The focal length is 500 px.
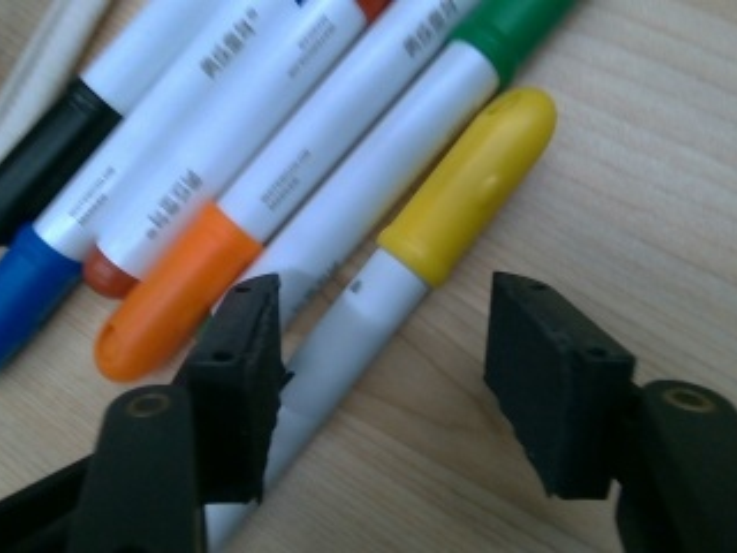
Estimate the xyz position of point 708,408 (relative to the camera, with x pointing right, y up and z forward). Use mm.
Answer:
(43, -17, 65)

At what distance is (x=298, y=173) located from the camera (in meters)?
0.110

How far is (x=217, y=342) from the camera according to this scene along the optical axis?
0.234 ft

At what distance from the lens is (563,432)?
0.231 ft

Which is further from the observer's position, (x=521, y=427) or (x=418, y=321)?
(x=418, y=321)

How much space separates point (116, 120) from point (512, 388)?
0.106 m

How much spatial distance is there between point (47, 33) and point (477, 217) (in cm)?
12.0

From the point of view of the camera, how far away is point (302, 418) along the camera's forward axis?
108 millimetres

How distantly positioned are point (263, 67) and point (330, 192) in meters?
0.033

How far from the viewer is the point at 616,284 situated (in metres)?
0.116

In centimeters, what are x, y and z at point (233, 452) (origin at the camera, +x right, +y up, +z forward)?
(-1.9, -2.5, 6.9)

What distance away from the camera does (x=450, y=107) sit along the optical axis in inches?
4.25

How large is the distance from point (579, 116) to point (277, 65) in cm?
7.1

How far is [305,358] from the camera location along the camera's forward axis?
0.107m

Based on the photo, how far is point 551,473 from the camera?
0.242ft

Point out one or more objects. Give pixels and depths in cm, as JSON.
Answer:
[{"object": "yellow-capped marker", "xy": [408, 270], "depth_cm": 10.6}]

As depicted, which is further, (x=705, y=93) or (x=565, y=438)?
(x=705, y=93)
